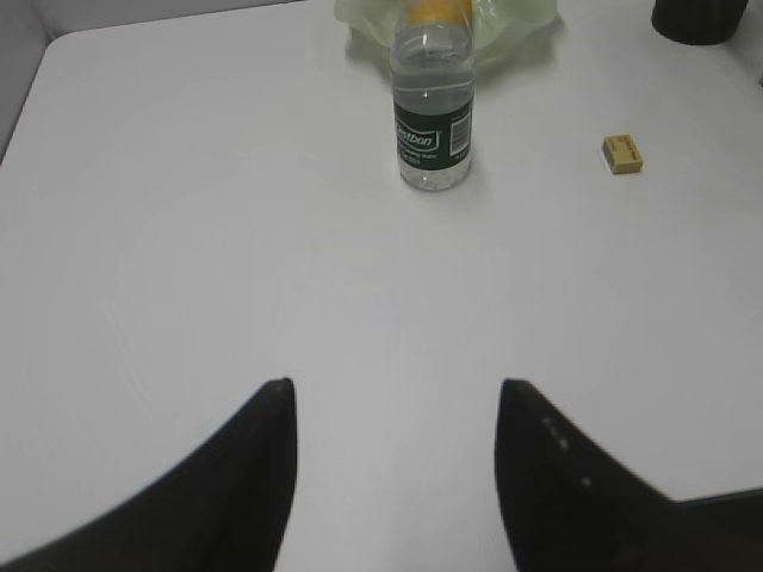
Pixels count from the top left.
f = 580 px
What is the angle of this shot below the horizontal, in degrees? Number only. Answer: 54
